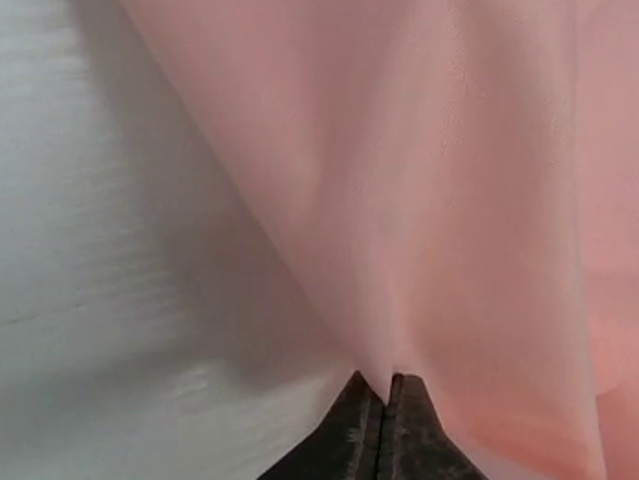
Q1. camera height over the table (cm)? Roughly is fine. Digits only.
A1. 16

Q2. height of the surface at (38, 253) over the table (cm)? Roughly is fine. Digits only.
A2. 0

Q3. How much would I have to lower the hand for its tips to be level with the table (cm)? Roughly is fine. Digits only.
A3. 4

